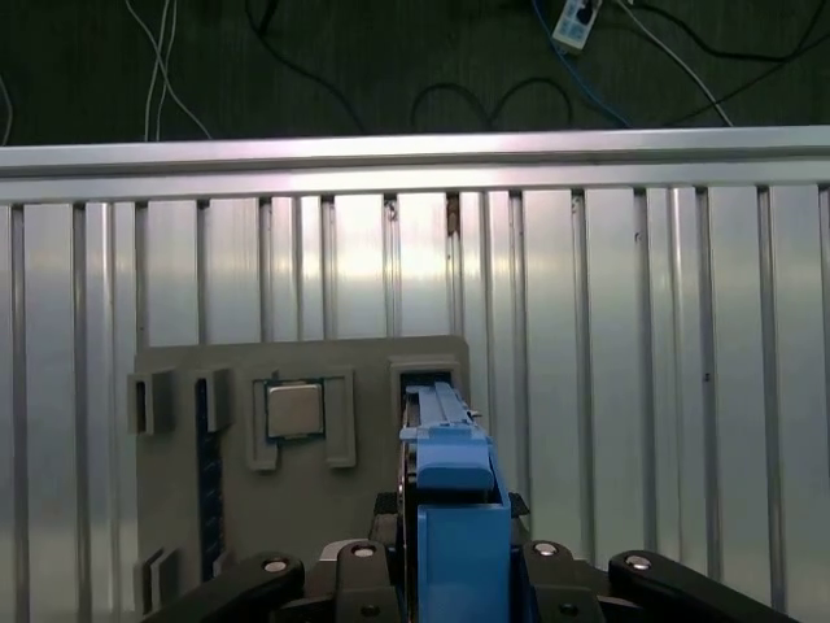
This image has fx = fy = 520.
Prompt: How wide is the square processor chip at column 295, row 412 where the fingers would close on it?
Response: That'd be about 3.2 centimetres.

Prompt: What's the distance to the square processor chip at column 295, row 412 from the camera position?
Response: Roughly 30.8 centimetres.

